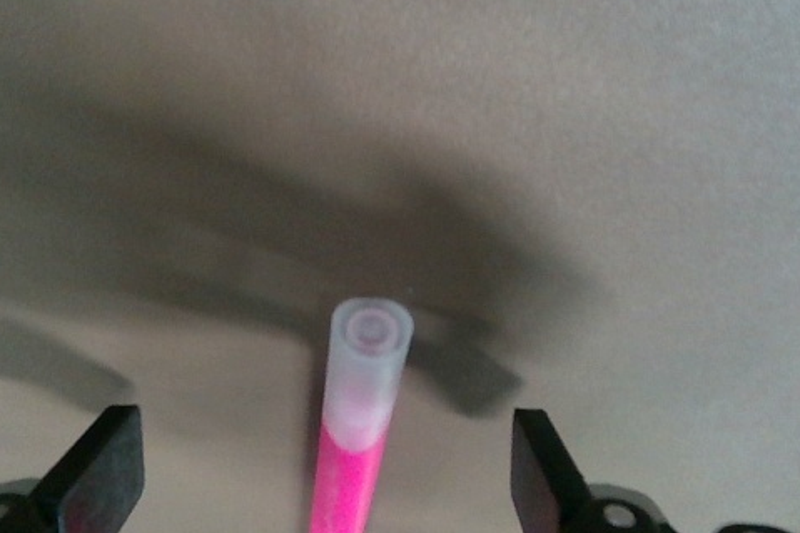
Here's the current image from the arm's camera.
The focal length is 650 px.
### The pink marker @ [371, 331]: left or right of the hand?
right

